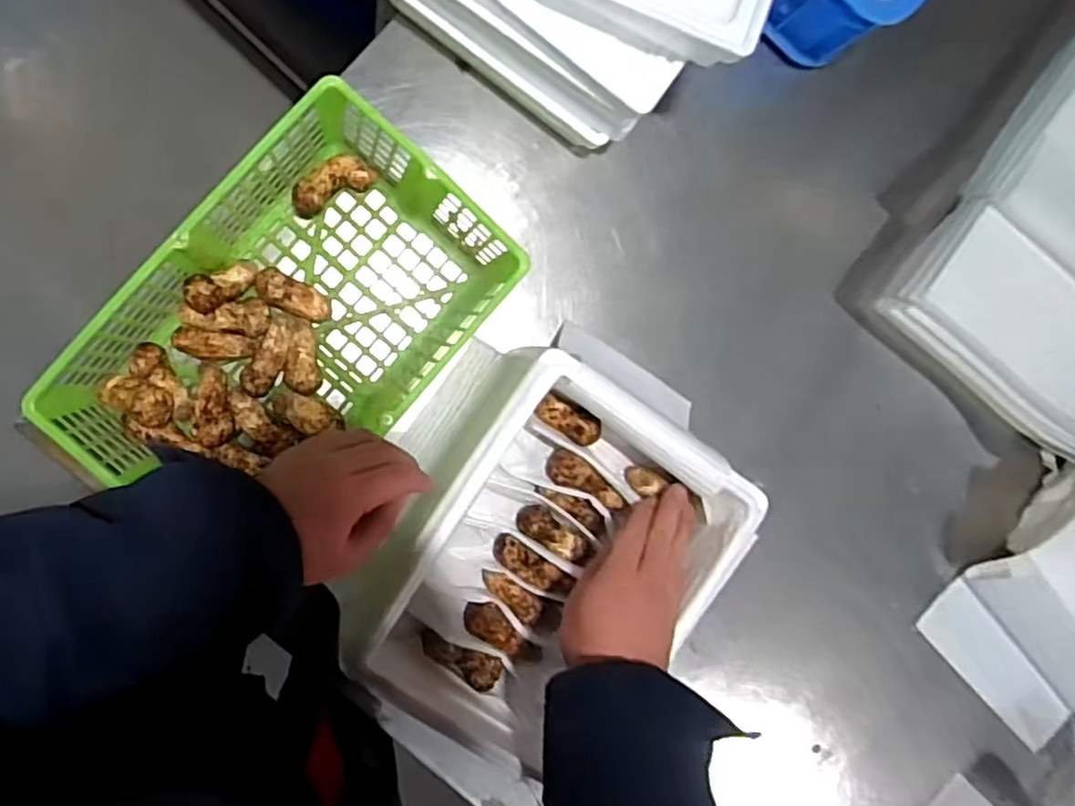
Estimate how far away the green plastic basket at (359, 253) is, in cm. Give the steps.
Endpoints: (410, 139), (86, 482)
Physical size ≈ 39.2 cm
Size in the image = √((410 - 86)² + (482 - 139)²) = 472 px
Focal length ≈ 690 px
Depth = focal length · physical size / size in the image = 690 · 39.2 / 472 = 57.3 cm
